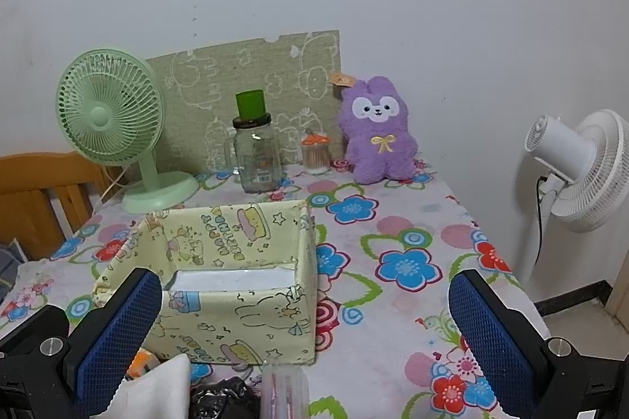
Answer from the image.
- I'd like to know the width of the purple plush rabbit. Report lengths in centimetres.
- Around 12.0cm across.
- What's the as-the-crow-flies distance from the box @ (271, 324) to the purple plush rabbit @ (380, 151), in centimetres?
- My estimate is 42.2cm.
- Let me know the depth of the purple plush rabbit. Report lengths in centimetres.
- It's roughly 61.6cm from the lens.
